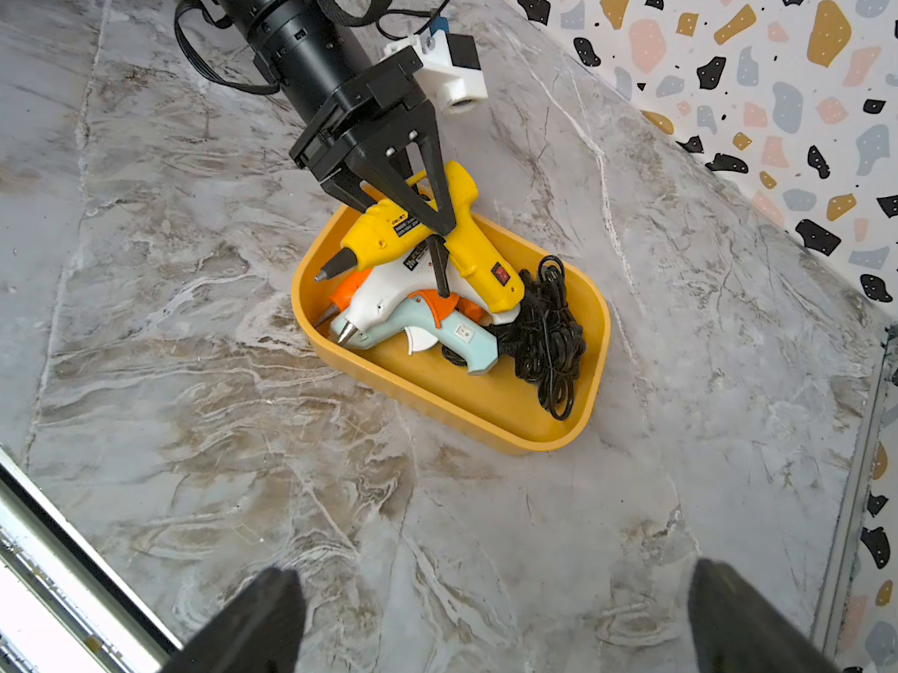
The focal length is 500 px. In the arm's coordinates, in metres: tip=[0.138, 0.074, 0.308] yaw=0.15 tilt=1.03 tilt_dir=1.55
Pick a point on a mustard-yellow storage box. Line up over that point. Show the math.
Mustard-yellow storage box: at (454, 417)
Spot straight below the gripper: (381, 615)
Error right in the image ≈ 0.037 m
Error up in the image ≈ 0.122 m
Image right, in the arm's axes = (cos(yaw), sin(yaw)) = (cos(0.15), sin(0.15)) = (0.989, 0.149)
Image up, in the arm's axes = (-sin(yaw), cos(yaw)) = (-0.149, 0.989)
Move = error right * image right + error up * image up = 0.037 * (0.989, 0.149) + 0.122 * (-0.149, 0.989) = (0.018, 0.126) m
Target = tip + move = (0.138, 0.074) + (0.018, 0.126) = (0.156, 0.200) m
Distance to move = sqrt(0.018^2 + 0.126^2) = 0.127 m
Already lined up (within 0.02 m)? 0.127 >= 0.02, so no
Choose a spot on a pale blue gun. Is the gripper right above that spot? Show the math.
Pale blue gun: at (454, 336)
Spot straight below the gripper: (381, 615)
Error right in the image ≈ 0.029 m
Error up in the image ≈ 0.175 m
Image right, in the arm's axes = (cos(yaw), sin(yaw)) = (cos(0.15), sin(0.15)) = (0.989, 0.149)
Image up, in the arm's axes = (-sin(yaw), cos(yaw)) = (-0.149, 0.989)
Move = error right * image right + error up * image up = 0.029 * (0.989, 0.149) + 0.175 * (-0.149, 0.989) = (0.003, 0.177) m
Target = tip + move = (0.138, 0.074) + (0.003, 0.177) = (0.141, 0.251) m
Distance to move = sqrt(0.003^2 + 0.177^2) = 0.177 m
Lined up (within 0.02 m)? 0.177 >= 0.02, so no
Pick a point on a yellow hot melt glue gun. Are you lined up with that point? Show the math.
Yellow hot melt glue gun: at (405, 233)
Spot straight below the gripper: (381, 615)
Error right in the image ≈ -0.020 m (measured parallel to the ground, though from here the point appears right of the landing spot)
Error up in the image ≈ 0.209 m
Image right, in the arm's axes = (cos(yaw), sin(yaw)) = (cos(0.15), sin(0.15)) = (0.989, 0.149)
Image up, in the arm's axes = (-sin(yaw), cos(yaw)) = (-0.149, 0.989)
Move = error right * image right + error up * image up = -0.020 * (0.989, 0.149) + 0.209 * (-0.149, 0.989) = (-0.051, 0.204) m
Target = tip + move = (0.138, 0.074) + (-0.051, 0.204) = (0.087, 0.278) m
Distance to move = sqrt((-0.051)^2 + 0.204^2) = 0.210 m
Lined up (within 0.02 m)? 0.210 >= 0.02, so no
